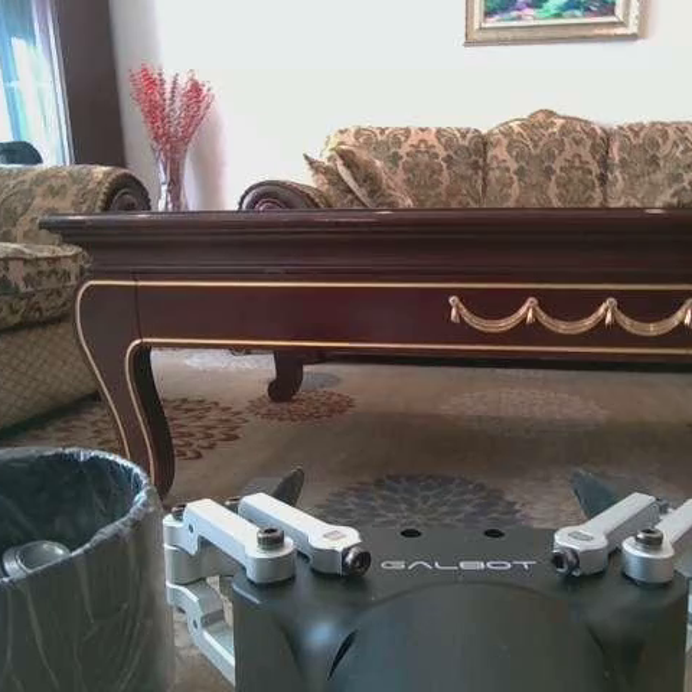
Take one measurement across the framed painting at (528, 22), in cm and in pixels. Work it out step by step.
Real size ≈ 78.0 cm
Edges: (467, 22), (639, 22)
Apparent size = 639 − 467 = 172 px
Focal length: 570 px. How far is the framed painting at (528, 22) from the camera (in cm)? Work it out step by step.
Distance = focal length × real size / apparent size = 570 × 78.0 / 172 = 258.5 cm
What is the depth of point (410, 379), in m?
1.896
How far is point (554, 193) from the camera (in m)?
2.447
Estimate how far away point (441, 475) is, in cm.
114.3
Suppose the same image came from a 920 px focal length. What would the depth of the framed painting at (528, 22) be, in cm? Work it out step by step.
Distance = focal length × real size / apparent size = 920 × 78.0 / 172 = 417.2 cm
